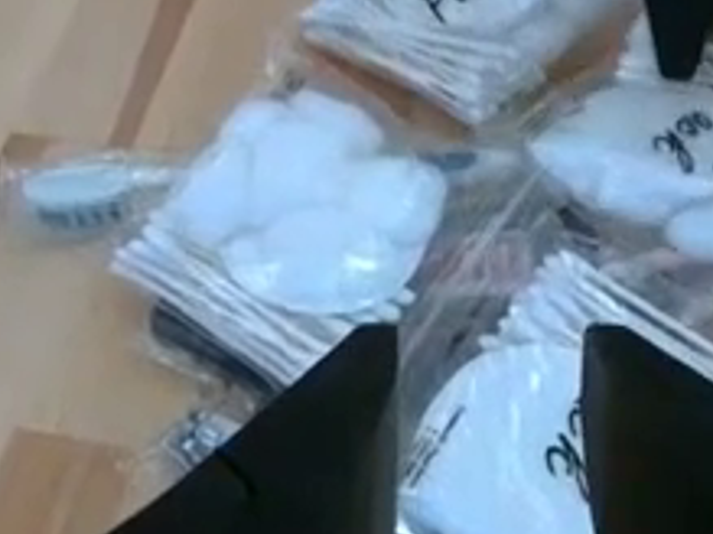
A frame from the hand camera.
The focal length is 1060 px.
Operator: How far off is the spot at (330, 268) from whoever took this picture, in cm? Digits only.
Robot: 29.2
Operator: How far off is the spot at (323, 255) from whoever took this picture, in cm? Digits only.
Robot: 29.3
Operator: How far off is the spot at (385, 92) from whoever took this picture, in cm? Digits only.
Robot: 36.3
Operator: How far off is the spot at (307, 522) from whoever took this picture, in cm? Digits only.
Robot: 6.7
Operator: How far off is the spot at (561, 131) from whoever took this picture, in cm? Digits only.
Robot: 30.2
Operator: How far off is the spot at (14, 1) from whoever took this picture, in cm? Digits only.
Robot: 39.3
